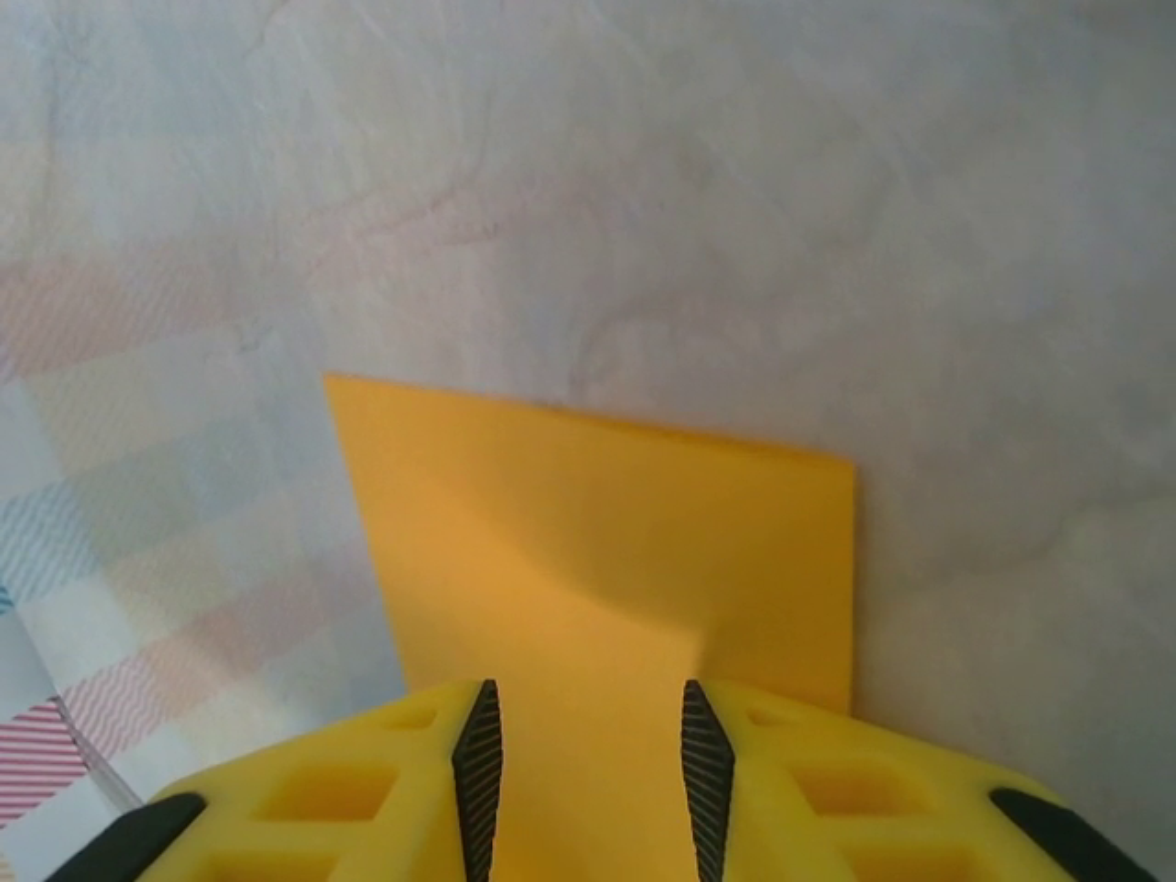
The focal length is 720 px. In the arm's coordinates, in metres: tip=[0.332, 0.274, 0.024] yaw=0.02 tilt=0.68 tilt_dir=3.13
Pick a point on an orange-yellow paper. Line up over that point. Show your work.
Orange-yellow paper: pixel (585, 561)
Spot straight below the gripper: (645, 663)
Error right in the picture ≈ -0.010 m
Error up in the picture ≈ 0.013 m
Picture right, in the arm's axes = (cos(yaw), sin(yaw)) = (cos(0.02), sin(0.02)) = (1.000, 0.020)
Picture up, in the arm's axes = (-sin(yaw), cos(yaw)) = (-0.020, 1.000)
Move = error right · picture right + error up · picture up = -0.010 · (1.000, 0.020) + 0.013 · (-0.020, 1.000) = (-0.010, 0.013) m
New position = tip + move = (0.332, 0.274) + (-0.010, 0.013) = (0.322, 0.287) m
Length of the move = √((-0.010)² + 0.013²) = 0.016 m
Already lined up (within 0.02 m)? 0.016 < 0.02, so yes
